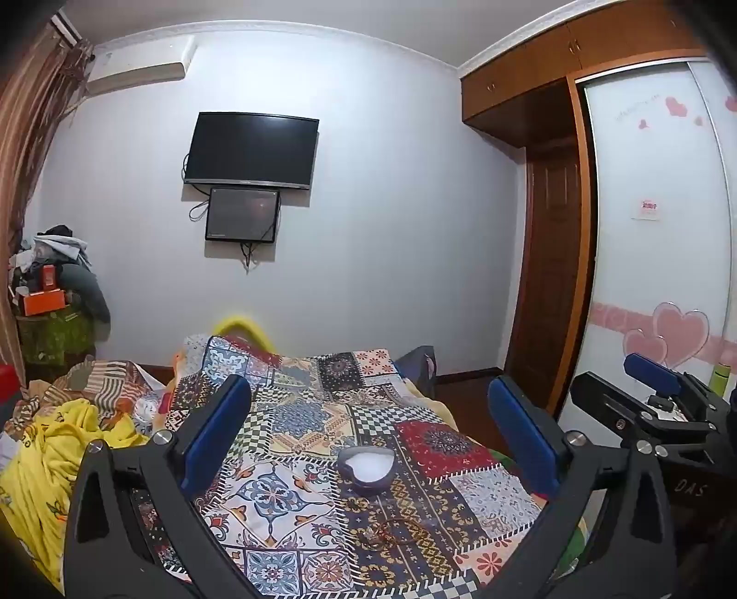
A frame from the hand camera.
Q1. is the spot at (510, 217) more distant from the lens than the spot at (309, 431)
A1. Yes.

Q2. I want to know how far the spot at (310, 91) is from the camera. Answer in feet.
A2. Approximately 4.6 ft.

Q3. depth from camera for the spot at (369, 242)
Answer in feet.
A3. Approximately 5.6 ft.

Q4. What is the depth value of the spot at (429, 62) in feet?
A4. Approximately 5.3 ft.

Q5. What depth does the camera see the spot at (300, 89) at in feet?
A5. Approximately 4.5 ft.

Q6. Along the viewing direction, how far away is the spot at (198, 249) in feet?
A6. Approximately 4.5 ft.

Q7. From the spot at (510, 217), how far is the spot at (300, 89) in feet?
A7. Approximately 6.1 ft.

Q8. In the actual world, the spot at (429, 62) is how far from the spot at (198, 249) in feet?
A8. Approximately 7.0 ft.

